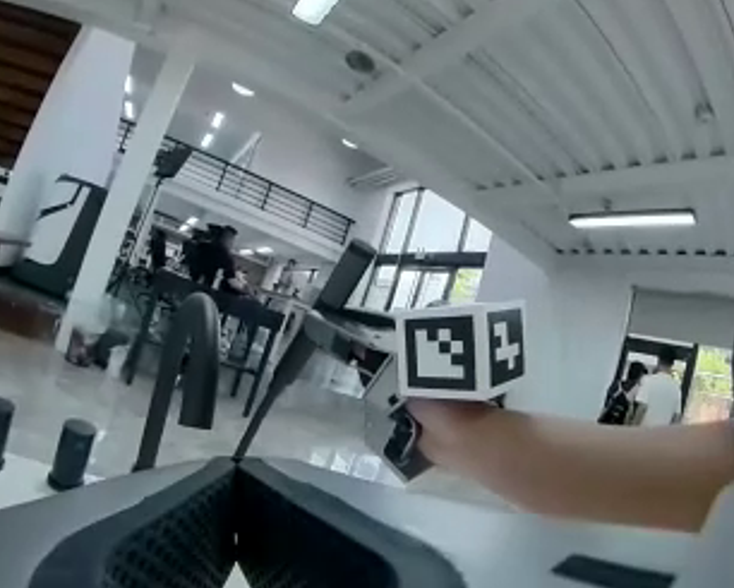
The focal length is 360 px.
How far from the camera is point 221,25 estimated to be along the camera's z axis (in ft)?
7.91

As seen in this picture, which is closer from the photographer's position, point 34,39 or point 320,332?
point 320,332

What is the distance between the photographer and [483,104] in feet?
9.60

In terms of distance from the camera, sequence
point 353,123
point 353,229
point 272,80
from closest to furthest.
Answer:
point 272,80
point 353,123
point 353,229

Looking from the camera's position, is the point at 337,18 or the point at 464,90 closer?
the point at 337,18

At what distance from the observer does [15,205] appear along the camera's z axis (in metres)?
1.91

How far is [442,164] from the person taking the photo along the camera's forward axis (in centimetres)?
407.1

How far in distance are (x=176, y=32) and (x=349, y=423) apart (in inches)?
160.05

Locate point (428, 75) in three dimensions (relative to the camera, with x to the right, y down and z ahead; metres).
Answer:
(0.520, -1.540, 2.486)

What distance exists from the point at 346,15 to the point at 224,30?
109.2 centimetres

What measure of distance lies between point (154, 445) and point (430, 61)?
2769mm

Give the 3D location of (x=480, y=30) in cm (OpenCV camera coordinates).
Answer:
(78.3, -153.2, 198.0)

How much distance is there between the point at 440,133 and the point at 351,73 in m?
1.07

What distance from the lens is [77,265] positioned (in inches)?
91.05

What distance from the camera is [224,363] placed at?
260.2 centimetres

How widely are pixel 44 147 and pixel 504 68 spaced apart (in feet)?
12.09

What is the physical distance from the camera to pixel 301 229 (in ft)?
17.40

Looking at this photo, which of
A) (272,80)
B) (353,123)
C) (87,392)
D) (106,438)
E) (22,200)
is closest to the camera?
(106,438)

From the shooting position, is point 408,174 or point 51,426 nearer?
point 51,426

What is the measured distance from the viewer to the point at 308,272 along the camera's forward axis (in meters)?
5.87

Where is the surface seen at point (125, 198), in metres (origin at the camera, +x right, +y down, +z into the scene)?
(-1.769, -0.747, 2.256)

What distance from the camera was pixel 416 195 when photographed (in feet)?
20.39

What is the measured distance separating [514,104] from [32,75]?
182.81 inches
